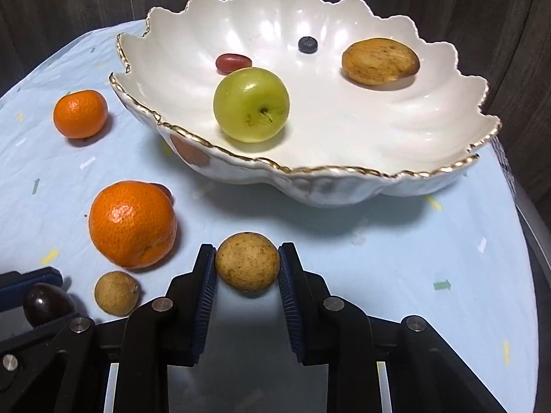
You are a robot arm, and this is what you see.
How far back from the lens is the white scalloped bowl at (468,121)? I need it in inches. 5.8 in
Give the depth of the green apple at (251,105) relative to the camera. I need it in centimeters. 15.7 cm
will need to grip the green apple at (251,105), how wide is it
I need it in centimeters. 4.6 cm
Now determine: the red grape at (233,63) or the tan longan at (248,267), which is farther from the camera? the red grape
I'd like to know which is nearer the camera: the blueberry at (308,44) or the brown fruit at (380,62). the brown fruit
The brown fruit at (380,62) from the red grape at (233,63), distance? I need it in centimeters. 13.3 cm
